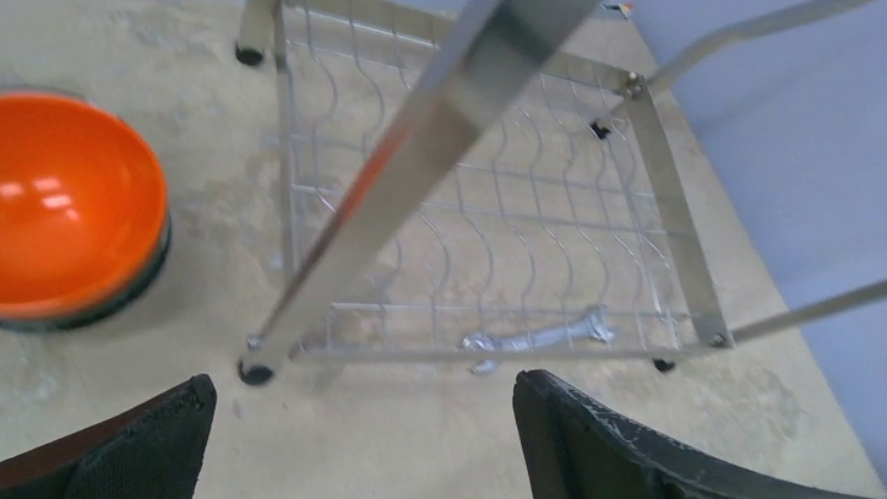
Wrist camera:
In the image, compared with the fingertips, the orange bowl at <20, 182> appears higher.
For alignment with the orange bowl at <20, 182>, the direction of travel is left.
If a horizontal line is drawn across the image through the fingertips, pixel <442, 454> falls below it.
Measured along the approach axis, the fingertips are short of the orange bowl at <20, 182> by 135 mm.
